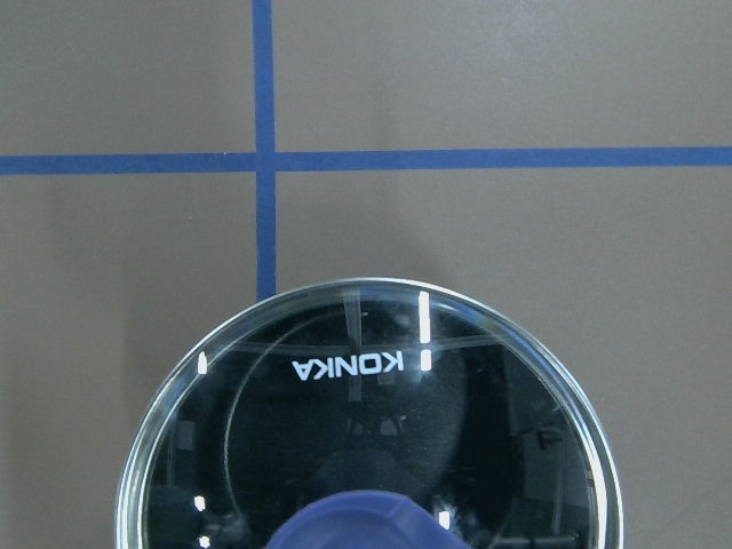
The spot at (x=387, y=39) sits 27.7 centimetres from the camera.
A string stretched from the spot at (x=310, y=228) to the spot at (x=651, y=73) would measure 19.6 centimetres.
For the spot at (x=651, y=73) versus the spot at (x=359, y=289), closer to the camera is the spot at (x=359, y=289).
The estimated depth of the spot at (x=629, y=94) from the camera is 27.7 centimetres.
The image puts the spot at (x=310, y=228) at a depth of 27.5 centimetres.
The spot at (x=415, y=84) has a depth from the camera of 27.7 centimetres.
